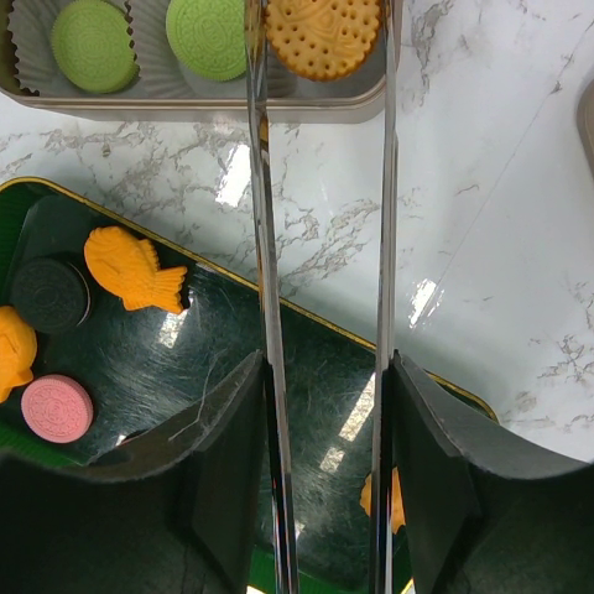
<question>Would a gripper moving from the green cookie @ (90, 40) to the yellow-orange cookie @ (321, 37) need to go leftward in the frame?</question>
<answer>no</answer>
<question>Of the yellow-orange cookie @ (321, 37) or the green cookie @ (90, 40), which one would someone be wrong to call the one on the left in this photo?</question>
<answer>the yellow-orange cookie</answer>
